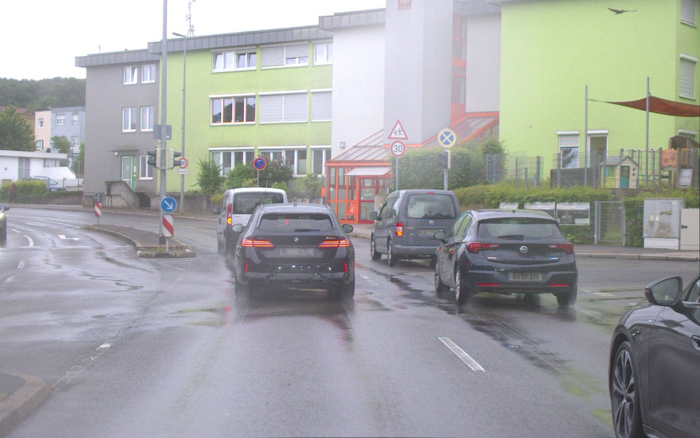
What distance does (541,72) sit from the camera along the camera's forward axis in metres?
57.6

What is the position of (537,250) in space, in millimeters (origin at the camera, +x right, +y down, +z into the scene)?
(2693, 508, 17729)

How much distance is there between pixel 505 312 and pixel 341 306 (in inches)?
99.8

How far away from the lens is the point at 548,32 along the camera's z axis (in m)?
57.4

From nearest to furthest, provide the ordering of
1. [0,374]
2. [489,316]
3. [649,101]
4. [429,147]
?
[0,374] < [489,316] < [649,101] < [429,147]

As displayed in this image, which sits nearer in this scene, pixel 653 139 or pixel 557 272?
pixel 557 272

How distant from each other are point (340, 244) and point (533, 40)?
134 ft

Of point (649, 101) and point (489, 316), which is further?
point (649, 101)

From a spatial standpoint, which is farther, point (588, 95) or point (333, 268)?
point (588, 95)

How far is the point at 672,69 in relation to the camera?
5381 centimetres

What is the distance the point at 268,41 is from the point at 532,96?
21.5 m

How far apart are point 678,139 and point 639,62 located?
385cm

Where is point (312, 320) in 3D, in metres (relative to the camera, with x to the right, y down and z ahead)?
(-0.45, 1.36, 16.15)

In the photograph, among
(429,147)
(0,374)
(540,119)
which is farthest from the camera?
(540,119)

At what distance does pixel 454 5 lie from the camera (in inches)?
2385

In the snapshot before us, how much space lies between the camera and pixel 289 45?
242 ft

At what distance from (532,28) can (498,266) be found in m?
41.8

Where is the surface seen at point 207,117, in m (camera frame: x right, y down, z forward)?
(-8.76, -6.02, 77.87)

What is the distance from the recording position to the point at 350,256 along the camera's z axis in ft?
61.4

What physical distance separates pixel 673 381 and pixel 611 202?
31.6 m

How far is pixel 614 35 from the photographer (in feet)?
182

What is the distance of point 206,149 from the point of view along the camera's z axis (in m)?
77.8

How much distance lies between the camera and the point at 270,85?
245 ft
